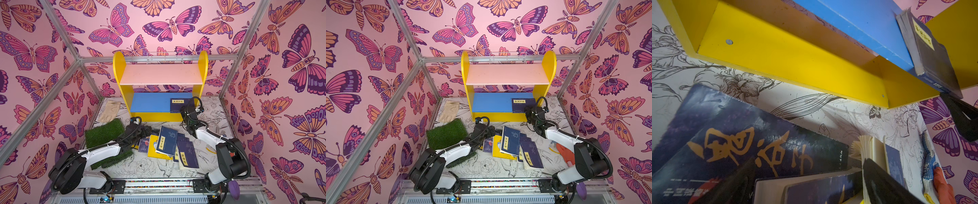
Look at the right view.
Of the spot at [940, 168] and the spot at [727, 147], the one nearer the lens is the spot at [727, 147].
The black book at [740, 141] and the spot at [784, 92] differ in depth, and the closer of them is the black book at [740, 141].
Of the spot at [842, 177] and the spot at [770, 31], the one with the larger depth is the spot at [770, 31].
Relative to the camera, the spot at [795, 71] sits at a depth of 230 millimeters.
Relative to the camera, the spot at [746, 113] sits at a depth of 115 millimeters.
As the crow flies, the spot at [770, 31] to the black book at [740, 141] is 207 millimeters.
